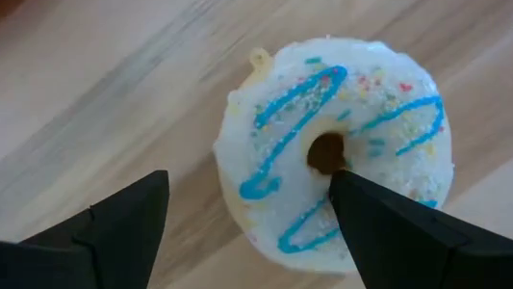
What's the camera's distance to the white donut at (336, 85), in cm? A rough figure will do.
10 centimetres
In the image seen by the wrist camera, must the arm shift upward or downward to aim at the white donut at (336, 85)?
up
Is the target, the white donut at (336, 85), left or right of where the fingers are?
right
